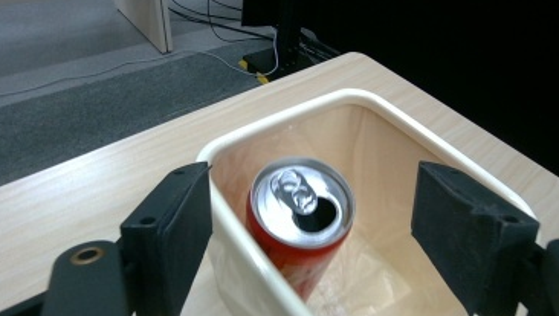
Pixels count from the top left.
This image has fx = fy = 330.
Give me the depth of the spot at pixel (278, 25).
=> The camera is 5 feet from the spot at pixel (278, 25).
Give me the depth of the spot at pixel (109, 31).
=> The camera is 6 feet from the spot at pixel (109, 31).
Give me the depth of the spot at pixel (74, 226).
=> The camera is 1 foot from the spot at pixel (74, 226).
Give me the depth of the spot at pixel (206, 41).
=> The camera is 6 feet from the spot at pixel (206, 41).
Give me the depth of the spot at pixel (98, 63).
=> The camera is 5 feet from the spot at pixel (98, 63).
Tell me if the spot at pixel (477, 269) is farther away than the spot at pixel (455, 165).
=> No.
